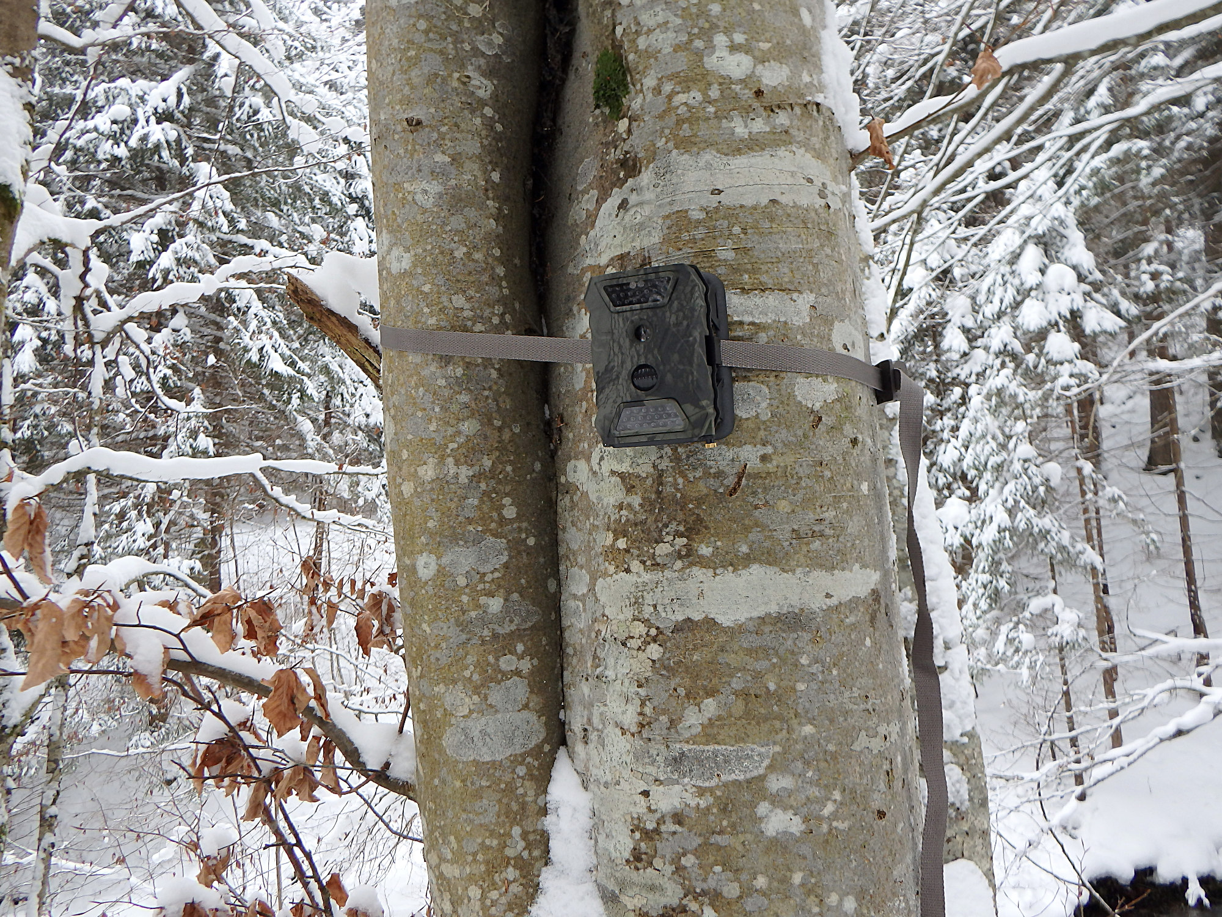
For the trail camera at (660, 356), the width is 9cm.
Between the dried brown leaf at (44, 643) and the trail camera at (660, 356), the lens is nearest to the trail camera.
